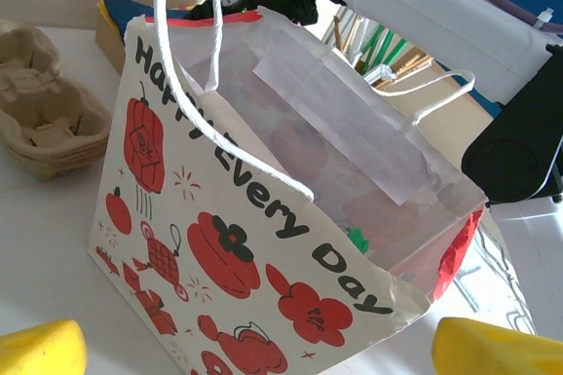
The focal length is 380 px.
**How far do I need to slide sideways to line up with the bag @ x=245, y=280? No need to be exact. Don't use digits.**
six millimetres to the left

**Tool tip moves 200 millimetres along its heading. Still short of the bag @ x=245, y=280 afterwards?**
nope

